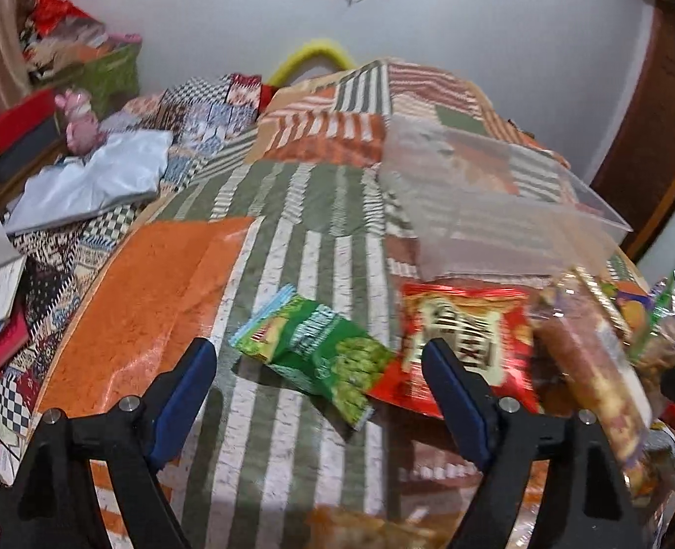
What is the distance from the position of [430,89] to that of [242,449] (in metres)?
0.644

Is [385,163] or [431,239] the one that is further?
[385,163]

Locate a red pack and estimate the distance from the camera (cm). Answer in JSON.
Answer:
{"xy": [462, 338], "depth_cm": 13.7}

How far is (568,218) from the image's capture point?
0.355 m

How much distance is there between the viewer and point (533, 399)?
11.3 centimetres

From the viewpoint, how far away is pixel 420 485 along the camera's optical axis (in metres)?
0.120

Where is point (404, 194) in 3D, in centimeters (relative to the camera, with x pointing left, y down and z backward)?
(-6.8, -8.0, -29.4)

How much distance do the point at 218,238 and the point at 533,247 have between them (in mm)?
297

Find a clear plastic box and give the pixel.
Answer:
(491, 200)

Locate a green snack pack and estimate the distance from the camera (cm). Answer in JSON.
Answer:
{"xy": [319, 347], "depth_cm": 14.1}

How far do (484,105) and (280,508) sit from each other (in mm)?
787

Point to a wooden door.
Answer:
[664, 106]

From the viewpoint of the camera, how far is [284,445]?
0.128m

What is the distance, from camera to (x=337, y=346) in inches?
5.77

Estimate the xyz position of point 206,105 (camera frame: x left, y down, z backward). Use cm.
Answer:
(39.0, -50.9, -75.2)

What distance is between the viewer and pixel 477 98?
0.565 m

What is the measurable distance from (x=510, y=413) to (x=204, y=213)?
245mm

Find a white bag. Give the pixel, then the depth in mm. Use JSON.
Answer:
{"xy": [97, 185], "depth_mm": 427}

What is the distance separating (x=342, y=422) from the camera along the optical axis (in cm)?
14.0

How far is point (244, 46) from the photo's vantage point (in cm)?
114.2

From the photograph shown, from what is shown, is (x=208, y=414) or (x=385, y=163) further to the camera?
(x=385, y=163)

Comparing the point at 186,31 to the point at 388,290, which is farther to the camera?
the point at 186,31
